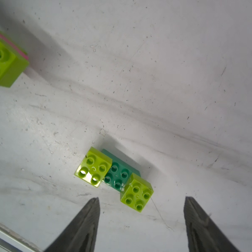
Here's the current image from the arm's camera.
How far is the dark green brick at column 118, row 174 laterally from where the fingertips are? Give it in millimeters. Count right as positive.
-32
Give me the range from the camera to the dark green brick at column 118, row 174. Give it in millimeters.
188
